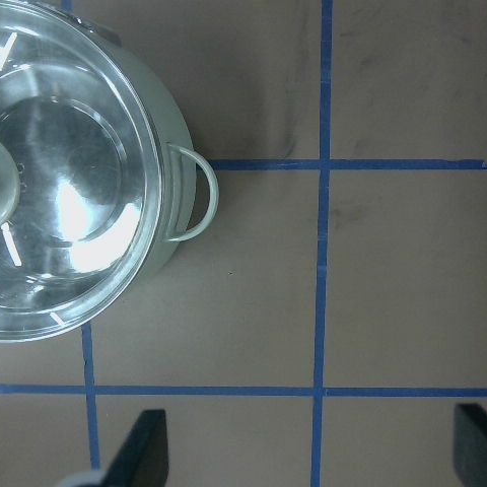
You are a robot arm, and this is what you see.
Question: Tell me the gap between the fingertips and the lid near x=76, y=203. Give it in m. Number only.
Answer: 0.339

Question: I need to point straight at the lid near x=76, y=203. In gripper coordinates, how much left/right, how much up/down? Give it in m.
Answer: left by 0.189, up by 0.070

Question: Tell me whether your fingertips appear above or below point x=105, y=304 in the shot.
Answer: below

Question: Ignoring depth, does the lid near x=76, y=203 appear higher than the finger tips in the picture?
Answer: yes

